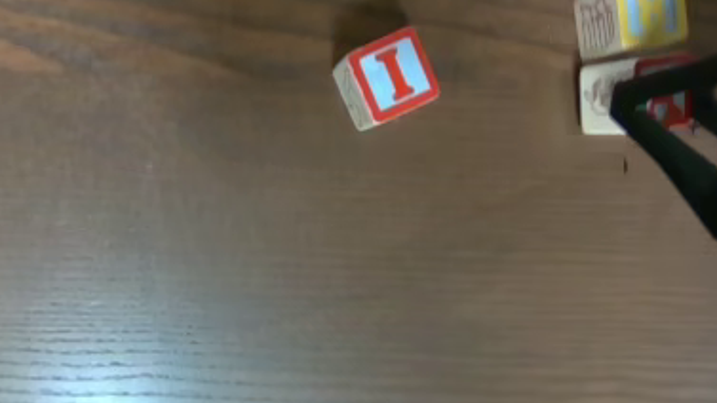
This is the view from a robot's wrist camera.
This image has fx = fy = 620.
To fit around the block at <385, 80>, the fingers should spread 1.5in.
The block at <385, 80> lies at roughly 9.5in from the camera.
